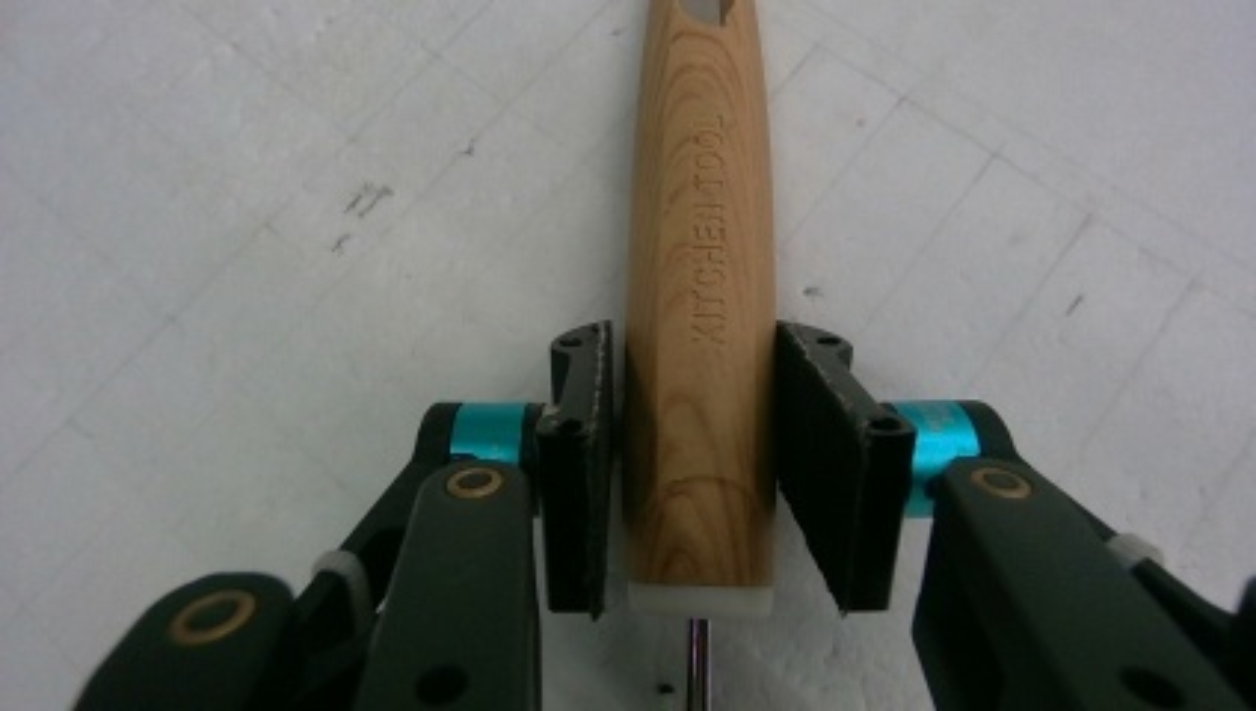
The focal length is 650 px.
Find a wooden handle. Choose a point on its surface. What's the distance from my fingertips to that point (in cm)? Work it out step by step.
Where the fingertips would meet: at (678, 392), depth ≈ 11.2 cm
Wooden handle: at (700, 487), depth ≈ 8.3 cm
Ahead = object depth − fingertip depth = 8.3 − 11.2 = -2.9 cm
Right of the fingertips ≈ 0.1 cm
Down from the fingertips ≈ 1.1 cm
Distance = √(ahead² + right² + down²) = √((-2.9)² + 0.1² + 1.1²) = 3.1 cm
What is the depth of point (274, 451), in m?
0.108
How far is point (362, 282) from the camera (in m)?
0.115
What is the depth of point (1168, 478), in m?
0.100
